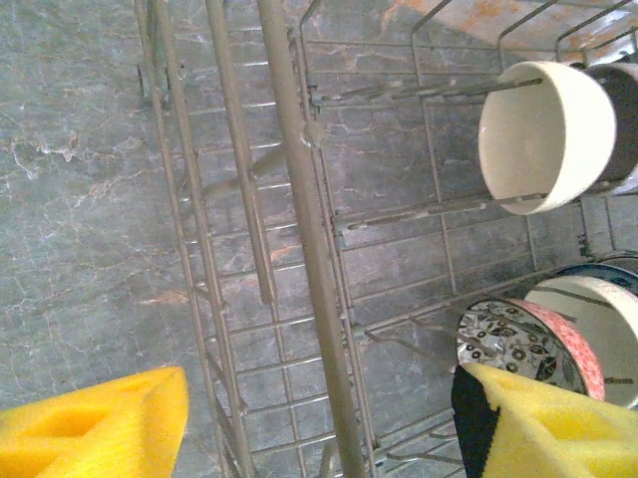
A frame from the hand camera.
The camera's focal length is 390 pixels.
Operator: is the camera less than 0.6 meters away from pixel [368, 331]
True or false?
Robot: true
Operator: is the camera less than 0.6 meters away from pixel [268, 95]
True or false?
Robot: true
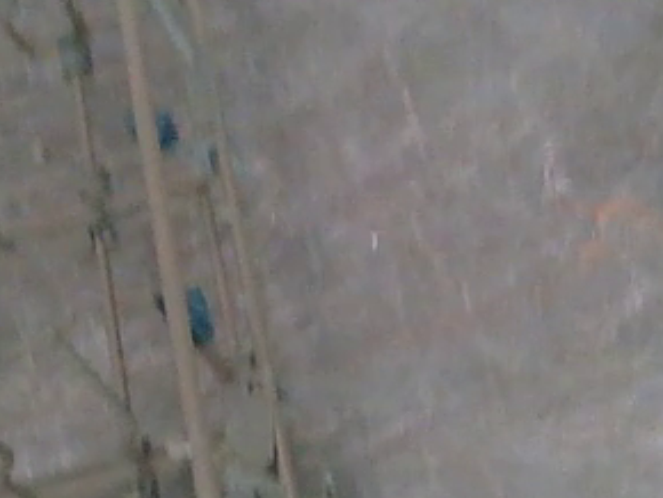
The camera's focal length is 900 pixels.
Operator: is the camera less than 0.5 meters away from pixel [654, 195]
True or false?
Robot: true
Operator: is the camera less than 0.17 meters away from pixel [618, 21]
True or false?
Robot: false
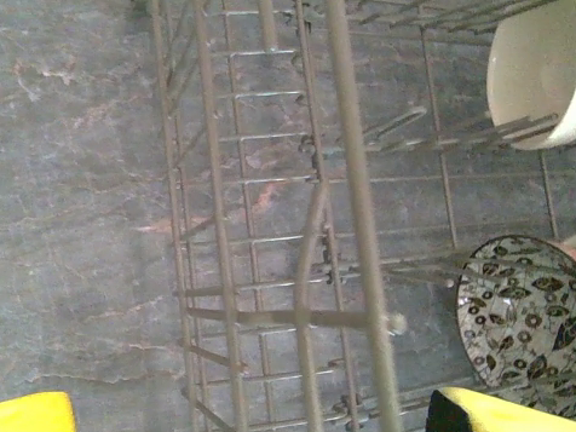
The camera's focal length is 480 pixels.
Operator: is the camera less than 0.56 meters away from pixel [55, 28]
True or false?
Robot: true
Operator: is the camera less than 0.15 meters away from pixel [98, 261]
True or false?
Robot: false
